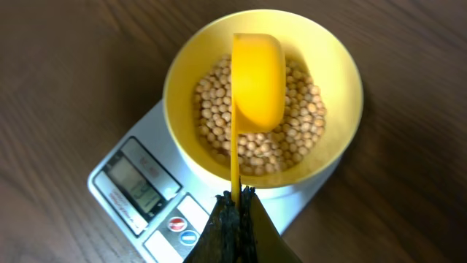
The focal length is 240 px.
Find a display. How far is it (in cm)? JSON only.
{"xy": [124, 174], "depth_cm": 20.3}
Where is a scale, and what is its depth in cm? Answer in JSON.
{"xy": [156, 199], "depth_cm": 19.3}
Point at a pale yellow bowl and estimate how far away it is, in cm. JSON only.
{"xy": [311, 47], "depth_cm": 16.1}
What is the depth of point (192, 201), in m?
0.187
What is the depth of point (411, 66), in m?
0.228
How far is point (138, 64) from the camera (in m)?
0.261
